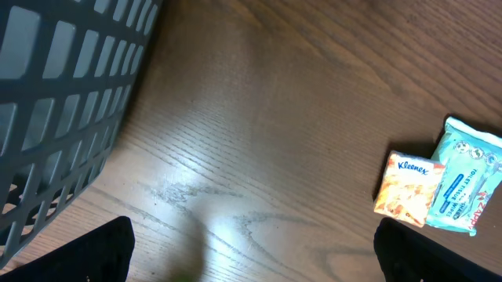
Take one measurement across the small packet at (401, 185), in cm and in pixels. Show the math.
True size ≈ 5.9 cm
Edge pixels: (383, 179), (433, 196)
Apparent size = √((433 - 383)² + (196 - 179)²) = 53 px
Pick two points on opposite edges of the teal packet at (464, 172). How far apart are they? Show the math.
True size ≈ 12.0 cm
Edge pixels: (443, 228), (481, 131)
Apparent size = √((481 - 443)² + (228 - 131)²) = 104 px
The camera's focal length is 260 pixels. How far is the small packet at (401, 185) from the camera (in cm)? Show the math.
Distance = focal length · true size / apparent size = 260 · 5.9 / 53 = 28.9 cm
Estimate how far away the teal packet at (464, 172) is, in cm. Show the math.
Distance = focal length · true size / apparent size = 260 · 12.0 / 104 = 30.0 cm
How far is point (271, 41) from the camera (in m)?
0.272
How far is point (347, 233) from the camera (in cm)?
32.9
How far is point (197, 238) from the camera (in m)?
0.323
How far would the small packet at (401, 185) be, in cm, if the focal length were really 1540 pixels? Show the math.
Distance = focal length · true size / apparent size = 1540 · 5.9 / 53 = 171.4 cm
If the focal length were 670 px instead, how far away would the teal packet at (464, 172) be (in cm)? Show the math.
Distance = focal length · true size / apparent size = 670 · 12.0 / 104 = 77.3 cm
